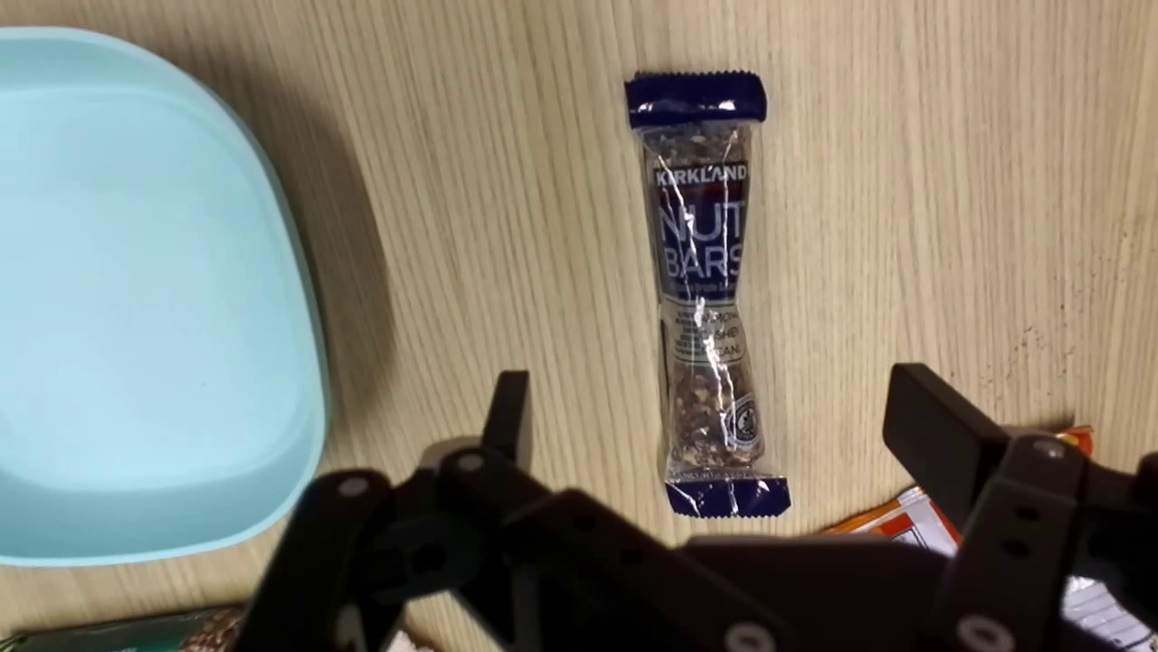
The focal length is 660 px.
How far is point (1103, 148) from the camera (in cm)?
23.3
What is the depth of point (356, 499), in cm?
10.3
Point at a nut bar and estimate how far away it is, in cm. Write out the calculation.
Location: (705, 263)
Edges: (694, 73), (721, 518)
Size in pixels = √((721 - 694)² + (518 - 73)²) = 446 px
Real size ≈ 16.3 cm
Depth = focal length · real size / size in pixels = 660 · 16.3 / 446 = 24.1 cm
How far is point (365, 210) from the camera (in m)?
0.243
